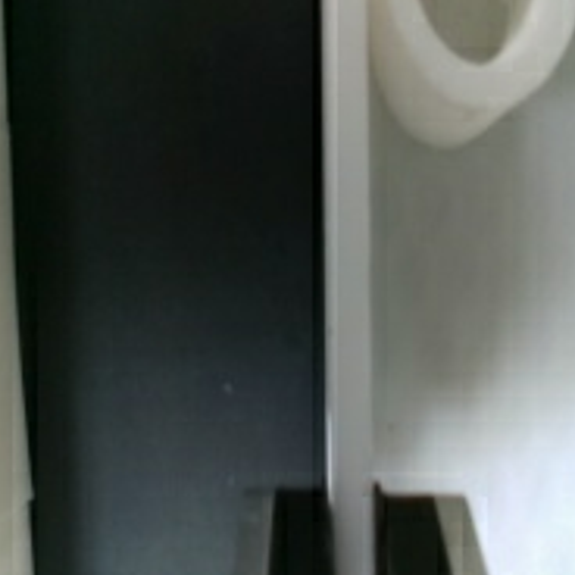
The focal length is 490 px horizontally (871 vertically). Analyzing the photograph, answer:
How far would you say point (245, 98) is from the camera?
0.119m

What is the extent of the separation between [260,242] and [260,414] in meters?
0.023

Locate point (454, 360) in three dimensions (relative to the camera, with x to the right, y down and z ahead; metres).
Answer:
(0.030, 0.007, 0.086)

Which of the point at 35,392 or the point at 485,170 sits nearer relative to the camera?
the point at 485,170

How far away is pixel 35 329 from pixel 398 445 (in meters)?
0.090

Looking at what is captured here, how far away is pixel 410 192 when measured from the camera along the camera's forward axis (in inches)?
3.37

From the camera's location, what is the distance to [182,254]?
0.121 metres

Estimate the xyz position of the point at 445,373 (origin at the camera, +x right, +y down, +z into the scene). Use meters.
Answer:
(0.028, 0.009, 0.086)

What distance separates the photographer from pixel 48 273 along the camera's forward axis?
0.409 feet

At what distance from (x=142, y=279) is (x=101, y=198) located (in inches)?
0.59

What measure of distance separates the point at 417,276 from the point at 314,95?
4.4 cm

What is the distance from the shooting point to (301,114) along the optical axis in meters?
0.118

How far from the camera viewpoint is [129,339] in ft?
0.404

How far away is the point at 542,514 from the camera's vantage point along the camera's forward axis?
0.085m

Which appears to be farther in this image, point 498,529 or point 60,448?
point 60,448

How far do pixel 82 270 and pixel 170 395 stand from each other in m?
0.027

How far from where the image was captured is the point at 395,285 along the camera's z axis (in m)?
0.086

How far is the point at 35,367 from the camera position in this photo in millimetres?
125

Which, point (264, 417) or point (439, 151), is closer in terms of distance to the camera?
point (439, 151)

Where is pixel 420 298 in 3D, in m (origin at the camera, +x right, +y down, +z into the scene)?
(0.023, 0.001, 0.086)

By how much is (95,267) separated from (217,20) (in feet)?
0.147
